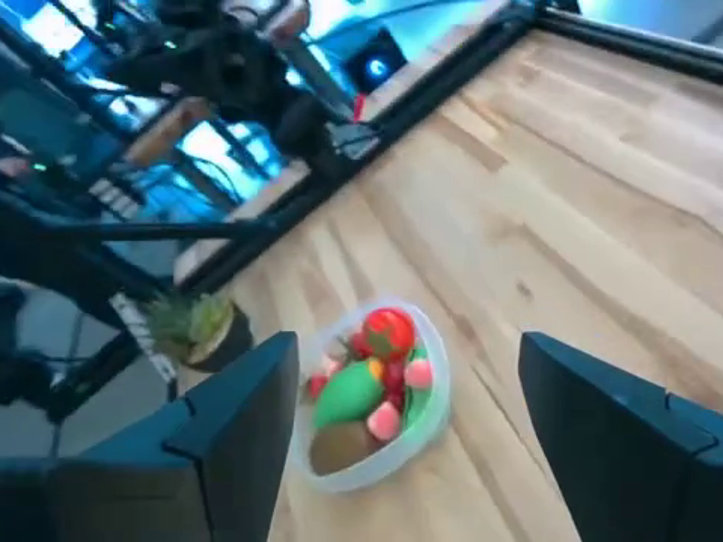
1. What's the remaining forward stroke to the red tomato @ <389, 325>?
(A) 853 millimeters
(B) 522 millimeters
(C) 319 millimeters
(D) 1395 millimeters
C
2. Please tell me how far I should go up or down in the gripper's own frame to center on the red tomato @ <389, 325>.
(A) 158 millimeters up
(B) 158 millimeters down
B
